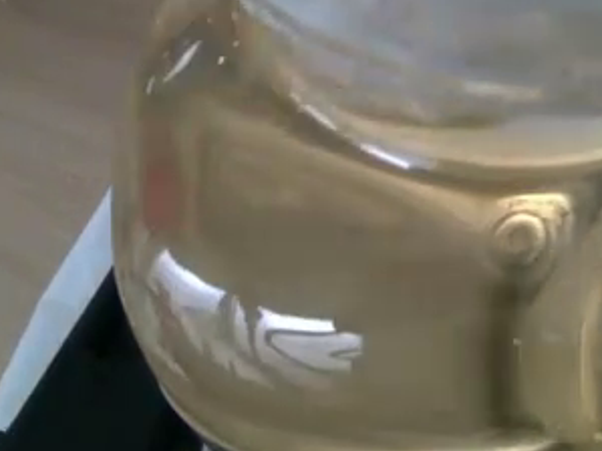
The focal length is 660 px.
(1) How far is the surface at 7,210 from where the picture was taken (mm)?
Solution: Roughly 418 mm
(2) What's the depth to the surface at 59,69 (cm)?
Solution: Roughly 48.0 cm
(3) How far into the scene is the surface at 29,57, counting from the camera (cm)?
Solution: Roughly 50.1 cm
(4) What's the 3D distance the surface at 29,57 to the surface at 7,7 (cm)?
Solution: Roughly 6.1 cm
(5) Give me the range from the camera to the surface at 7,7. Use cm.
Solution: Roughly 52.7 cm
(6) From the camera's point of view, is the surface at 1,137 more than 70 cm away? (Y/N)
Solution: N
